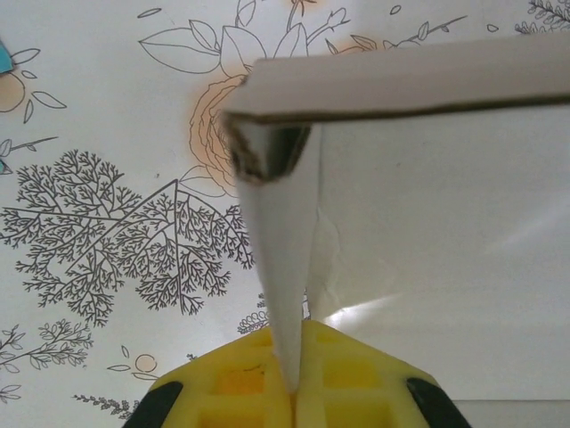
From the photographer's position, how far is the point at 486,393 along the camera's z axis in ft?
0.459

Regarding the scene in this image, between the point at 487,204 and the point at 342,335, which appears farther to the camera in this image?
the point at 487,204

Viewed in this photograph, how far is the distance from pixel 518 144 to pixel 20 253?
0.173m

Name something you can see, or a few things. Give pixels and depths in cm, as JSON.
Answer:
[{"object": "box", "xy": [445, 224], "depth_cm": 12.1}]

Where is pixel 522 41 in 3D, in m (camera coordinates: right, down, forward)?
(0.083, -0.061, 0.121)

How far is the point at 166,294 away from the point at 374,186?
8.2 centimetres

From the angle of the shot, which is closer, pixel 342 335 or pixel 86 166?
pixel 342 335

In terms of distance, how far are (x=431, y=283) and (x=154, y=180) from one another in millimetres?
105

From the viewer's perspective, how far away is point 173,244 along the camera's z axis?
121mm

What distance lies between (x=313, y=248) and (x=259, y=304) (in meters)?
0.029

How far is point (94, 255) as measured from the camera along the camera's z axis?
119mm

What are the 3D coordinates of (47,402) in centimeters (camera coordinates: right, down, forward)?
(-8.7, 6.8, 12.4)

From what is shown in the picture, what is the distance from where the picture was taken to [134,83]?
11.3 cm

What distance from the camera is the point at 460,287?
127 millimetres

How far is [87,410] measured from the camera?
0.126 m

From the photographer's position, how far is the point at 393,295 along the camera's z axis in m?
0.126

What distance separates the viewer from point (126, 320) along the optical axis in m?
0.123
